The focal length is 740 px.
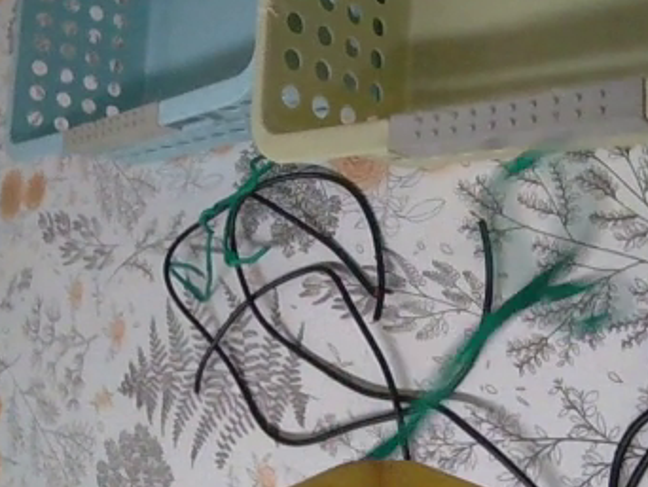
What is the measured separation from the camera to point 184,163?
1.449 ft

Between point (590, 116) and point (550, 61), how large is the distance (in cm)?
10.7

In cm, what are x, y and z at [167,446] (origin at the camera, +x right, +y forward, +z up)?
(-8.6, 42.1, -11.3)

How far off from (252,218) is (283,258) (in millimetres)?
33

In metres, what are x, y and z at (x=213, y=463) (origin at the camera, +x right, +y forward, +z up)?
(-0.057, 0.394, -0.114)

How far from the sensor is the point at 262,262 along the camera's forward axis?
0.386 m

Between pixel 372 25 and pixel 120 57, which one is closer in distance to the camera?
pixel 372 25

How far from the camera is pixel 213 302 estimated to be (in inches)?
16.10

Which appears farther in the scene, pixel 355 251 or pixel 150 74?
pixel 150 74

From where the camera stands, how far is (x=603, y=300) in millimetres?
261

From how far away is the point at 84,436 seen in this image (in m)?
0.479

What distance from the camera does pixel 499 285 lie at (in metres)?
0.291

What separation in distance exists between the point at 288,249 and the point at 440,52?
12.4cm

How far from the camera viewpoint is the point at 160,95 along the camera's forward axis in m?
0.460

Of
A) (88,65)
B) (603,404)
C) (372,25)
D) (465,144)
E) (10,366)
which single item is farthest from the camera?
(10,366)

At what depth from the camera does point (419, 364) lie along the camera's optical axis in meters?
0.313

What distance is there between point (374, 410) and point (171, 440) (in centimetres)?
14.6
